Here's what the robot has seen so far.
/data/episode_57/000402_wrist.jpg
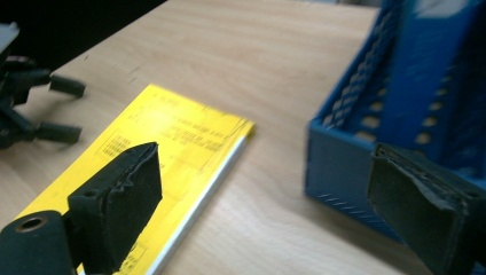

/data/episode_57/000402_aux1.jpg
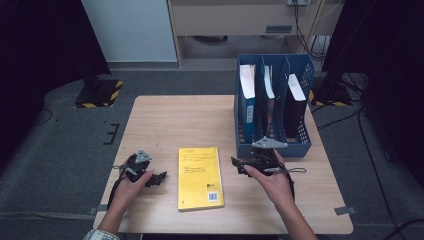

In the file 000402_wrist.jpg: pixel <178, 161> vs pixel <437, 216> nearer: pixel <437, 216>
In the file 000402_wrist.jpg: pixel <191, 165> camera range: 23.4cm
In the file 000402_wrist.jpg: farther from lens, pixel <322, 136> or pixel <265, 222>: pixel <265, 222>
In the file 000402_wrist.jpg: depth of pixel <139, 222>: 7.4cm
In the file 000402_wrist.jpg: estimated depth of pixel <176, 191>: 22.1cm
